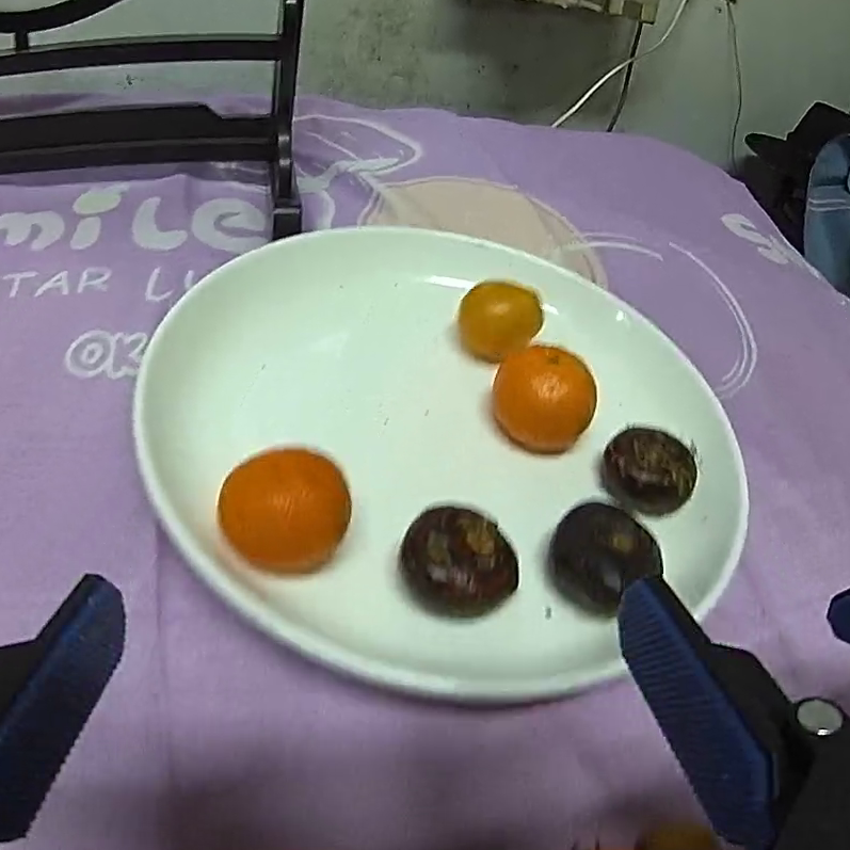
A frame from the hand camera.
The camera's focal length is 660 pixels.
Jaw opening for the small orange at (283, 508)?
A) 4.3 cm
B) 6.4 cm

A) 4.3 cm

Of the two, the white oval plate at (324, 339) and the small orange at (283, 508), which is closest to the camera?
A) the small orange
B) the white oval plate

A) the small orange

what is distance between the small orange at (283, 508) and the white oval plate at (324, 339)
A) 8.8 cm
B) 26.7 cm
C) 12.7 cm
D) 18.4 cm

C) 12.7 cm

